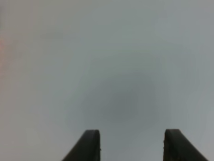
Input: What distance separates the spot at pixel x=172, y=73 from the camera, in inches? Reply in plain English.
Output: Measured from the camera, the spot at pixel x=172, y=73 is 19.0 in away.
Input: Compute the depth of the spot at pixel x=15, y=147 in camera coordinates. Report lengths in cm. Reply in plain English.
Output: The estimated depth of the spot at pixel x=15, y=147 from the camera is 10.1 cm.
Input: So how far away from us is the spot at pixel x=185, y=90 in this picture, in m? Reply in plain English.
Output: From the lens, the spot at pixel x=185, y=90 is about 0.456 m away.
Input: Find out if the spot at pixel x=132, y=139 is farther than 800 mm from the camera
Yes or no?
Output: No.
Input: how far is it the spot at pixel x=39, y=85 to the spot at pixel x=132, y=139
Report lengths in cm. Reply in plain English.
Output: The actual distance between the spot at pixel x=39, y=85 and the spot at pixel x=132, y=139 is close to 19.0 cm.
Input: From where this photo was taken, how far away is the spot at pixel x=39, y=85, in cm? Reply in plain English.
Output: The spot at pixel x=39, y=85 appears at a camera distance of 49.1 cm.
